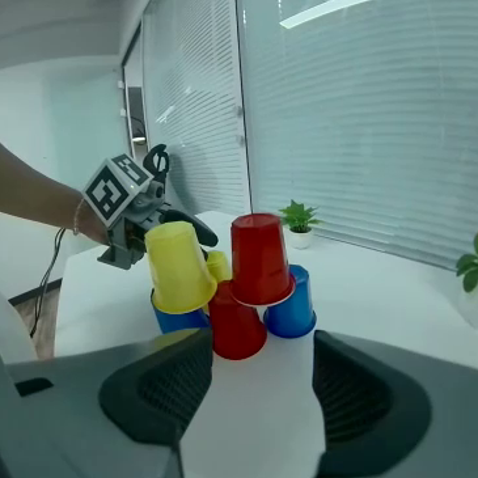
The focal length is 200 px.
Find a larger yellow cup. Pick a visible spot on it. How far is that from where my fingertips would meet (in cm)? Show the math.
Where the fingertips would meet: at (248, 330), depth ≈ 10.7 cm
Larger yellow cup: at (181, 266), depth ≈ 17.1 cm
Forward = object depth - fingertip depth = 17.1 - 10.7 = 6.4 cm
Right of the fingertips ≈ -6.5 cm
Down from the fingertips ≈ -2.6 cm
Distance = sqrt(forward^2 + right^2 + down^2) = sqrt(6.4^2 + (-6.5)^2 + (-2.6)^2) = 9.5 cm
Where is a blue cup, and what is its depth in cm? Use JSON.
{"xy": [178, 321], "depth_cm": 20.1}
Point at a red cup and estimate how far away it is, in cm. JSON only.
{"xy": [261, 257], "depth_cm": 17.4}
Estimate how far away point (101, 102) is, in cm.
150.0
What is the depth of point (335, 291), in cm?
31.0
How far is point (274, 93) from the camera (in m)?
0.484
